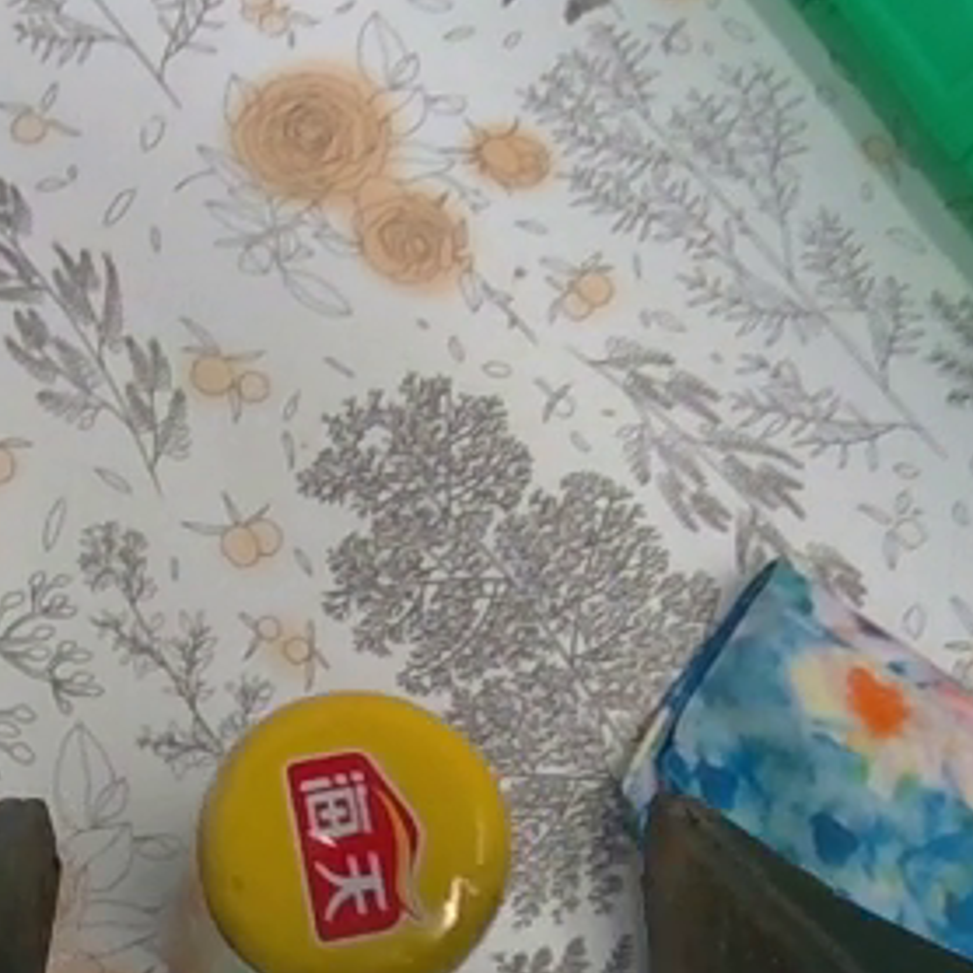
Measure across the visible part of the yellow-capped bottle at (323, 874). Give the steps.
True size ≈ 3.1 cm
Opposite edges: (208, 797), (456, 962)
Size in the image = √((456 - 208)² + (962 - 797)²) = 298 px
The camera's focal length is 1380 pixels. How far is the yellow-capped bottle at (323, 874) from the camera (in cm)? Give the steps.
Depth = focal length · true size / size in the image = 1380 · 3.1 / 298 = 14.4 cm
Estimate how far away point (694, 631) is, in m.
0.35
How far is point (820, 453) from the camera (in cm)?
36.6
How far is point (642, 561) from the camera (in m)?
0.35
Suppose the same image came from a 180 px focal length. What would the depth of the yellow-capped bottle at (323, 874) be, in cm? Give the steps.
Depth = focal length · true size / size in the image = 180 · 3.1 / 298 = 1.9 cm
